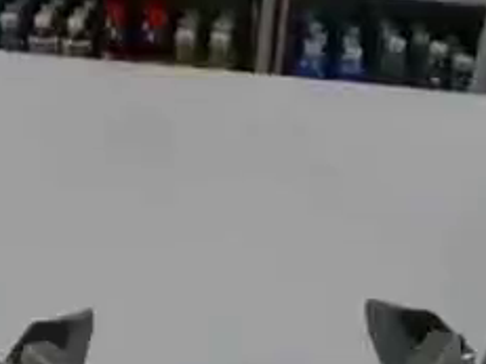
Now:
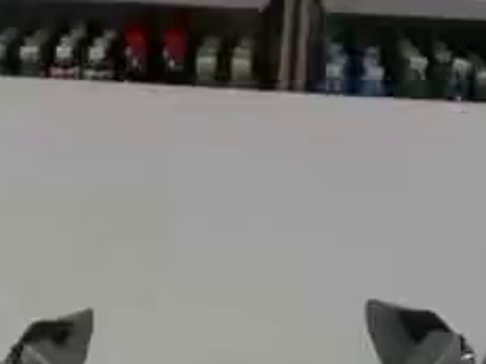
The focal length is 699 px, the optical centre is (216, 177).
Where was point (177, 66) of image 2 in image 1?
[157, 39]
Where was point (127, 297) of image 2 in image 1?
[71, 272]
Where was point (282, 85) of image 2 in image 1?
[262, 63]
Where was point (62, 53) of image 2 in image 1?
[40, 22]
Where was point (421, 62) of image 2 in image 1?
[400, 43]
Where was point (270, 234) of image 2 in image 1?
[217, 214]
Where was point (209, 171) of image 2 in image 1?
[165, 150]
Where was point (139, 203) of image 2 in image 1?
[93, 180]
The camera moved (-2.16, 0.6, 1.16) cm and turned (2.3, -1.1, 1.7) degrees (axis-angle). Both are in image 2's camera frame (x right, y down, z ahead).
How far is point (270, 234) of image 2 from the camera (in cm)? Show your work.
Match in image 1: (217, 214)
Lens distortion: small
Corrected for the turn = (217, 214) rotated by (-2.3, 1.1, -1.7) degrees = (232, 242)
Disparity in x = 232 - 270 = -38 px
Pixels from centre = 232 - 216 = 16 px
Depth = (focal length · move right - pixels from centre · move ahead) / disparity = (699 · (-2.16) - 16 · 1.16) / (-38) = (-1509.84 - 18.56) / (-38) = -1528.4 / (-38) = 40.2 cm
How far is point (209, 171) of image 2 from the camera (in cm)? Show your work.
Match in image 1: (165, 150)
Lens distortion: small
Corrected for the turn = (165, 150) rotated by (-2.3, 1.1, -1.7) degrees = (178, 179)
Disparity in x = 178 - 209 = -31 px
Pixels from centre = 178 - 216 = -38 px
Depth = (focal length · move right - pixels from centre · move ahead) / disparity = (699 · (-2.16) - (-38) · 1.16) / (-31) = (-1509.84 - (-44.08)) / (-31) = -1465.76 / (-31) = 47.3 cm
